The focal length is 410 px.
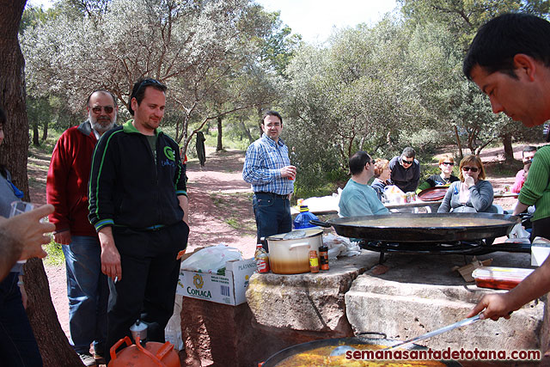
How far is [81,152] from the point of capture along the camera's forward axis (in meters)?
3.27

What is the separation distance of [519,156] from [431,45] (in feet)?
22.5

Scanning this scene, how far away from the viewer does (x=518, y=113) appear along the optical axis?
138 cm

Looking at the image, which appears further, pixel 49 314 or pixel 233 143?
pixel 233 143

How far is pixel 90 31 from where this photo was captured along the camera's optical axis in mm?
11242

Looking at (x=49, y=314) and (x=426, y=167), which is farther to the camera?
(x=426, y=167)

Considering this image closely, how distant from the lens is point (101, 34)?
11.3m

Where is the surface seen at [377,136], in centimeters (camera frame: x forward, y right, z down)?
(1814, 453, -208)

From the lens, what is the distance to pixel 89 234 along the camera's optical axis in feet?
10.4

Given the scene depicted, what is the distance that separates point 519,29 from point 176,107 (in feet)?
47.5

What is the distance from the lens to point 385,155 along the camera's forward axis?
1773 centimetres

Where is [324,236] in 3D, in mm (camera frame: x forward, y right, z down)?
(3689, 443, 478)

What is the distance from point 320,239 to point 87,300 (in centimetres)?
187

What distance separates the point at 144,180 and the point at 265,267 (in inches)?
42.3

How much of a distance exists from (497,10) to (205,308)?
64.4ft

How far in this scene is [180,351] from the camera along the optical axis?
3674 millimetres

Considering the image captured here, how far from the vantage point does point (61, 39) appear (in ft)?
39.2

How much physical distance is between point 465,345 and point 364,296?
596 millimetres

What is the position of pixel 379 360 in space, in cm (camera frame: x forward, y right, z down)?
(198, 50, 85)

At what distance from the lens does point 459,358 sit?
2.17 meters

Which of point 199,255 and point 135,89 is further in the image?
point 199,255

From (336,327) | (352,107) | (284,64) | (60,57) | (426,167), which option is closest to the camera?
(336,327)

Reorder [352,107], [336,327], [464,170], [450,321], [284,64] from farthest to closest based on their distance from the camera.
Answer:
[284,64] → [352,107] → [464,170] → [336,327] → [450,321]
